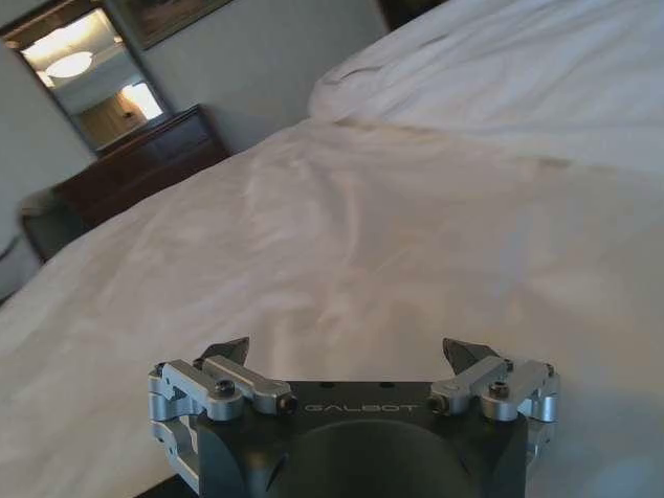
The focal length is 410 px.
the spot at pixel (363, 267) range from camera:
0.33 meters
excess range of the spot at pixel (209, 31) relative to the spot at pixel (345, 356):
2.76 meters
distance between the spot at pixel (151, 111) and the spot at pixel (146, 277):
2.93 meters
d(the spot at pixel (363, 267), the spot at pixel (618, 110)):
0.20 meters
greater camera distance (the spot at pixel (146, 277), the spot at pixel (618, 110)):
The spot at pixel (146, 277)
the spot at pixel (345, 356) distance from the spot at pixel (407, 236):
0.13 meters
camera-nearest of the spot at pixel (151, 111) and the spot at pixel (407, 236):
The spot at pixel (407, 236)
